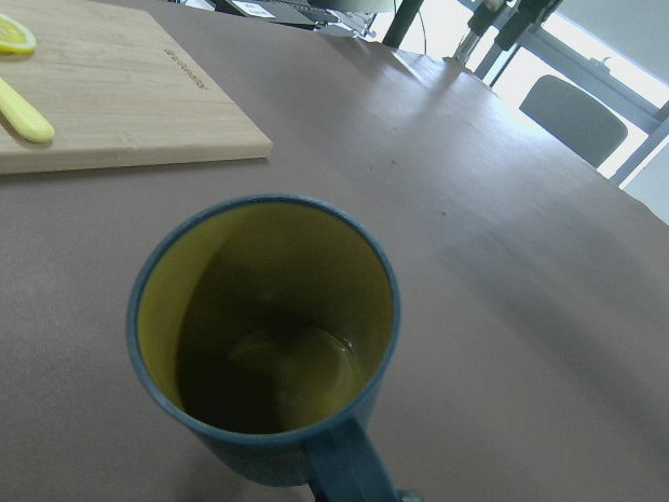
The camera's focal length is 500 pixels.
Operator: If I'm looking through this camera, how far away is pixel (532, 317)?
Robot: 0.498 m
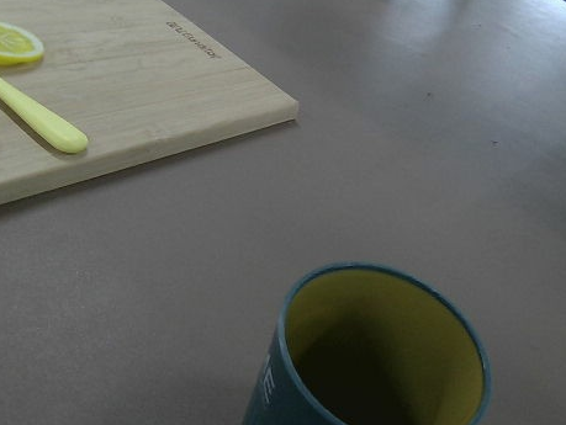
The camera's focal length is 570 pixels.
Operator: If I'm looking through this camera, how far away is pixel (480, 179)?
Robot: 0.514 m
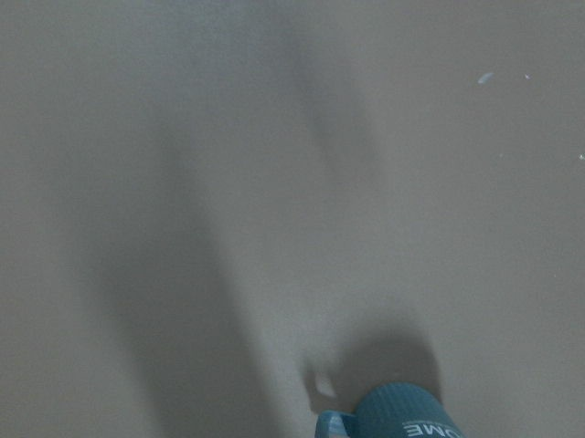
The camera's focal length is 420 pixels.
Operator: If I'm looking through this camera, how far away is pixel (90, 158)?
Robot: 0.331 m
